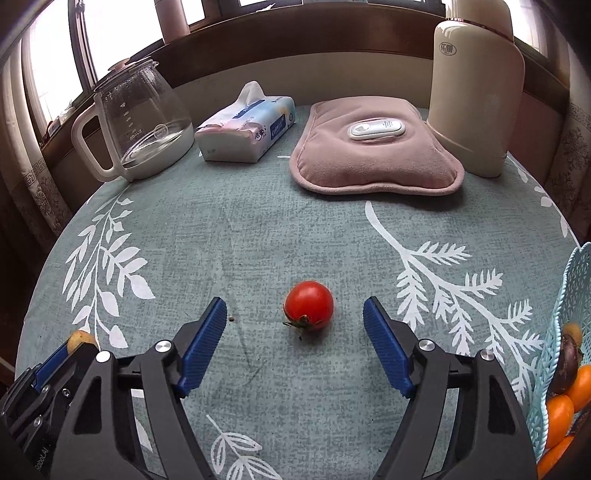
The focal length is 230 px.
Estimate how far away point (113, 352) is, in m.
0.12
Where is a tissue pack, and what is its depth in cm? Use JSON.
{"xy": [243, 130], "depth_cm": 23.1}
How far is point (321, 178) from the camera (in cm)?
19.5
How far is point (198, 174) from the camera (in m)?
0.26
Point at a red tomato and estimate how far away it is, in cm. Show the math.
Location: (308, 305)
Opposite edges: (302, 328), (316, 281)
Size in the image = sqrt((316 - 302)^2 + (328 - 281)^2) = 49 px
Actual size: about 2.7 cm
Distance from the camera = focal length * actual size / size in the image = 230 * 2.7 / 49 = 12.7 cm
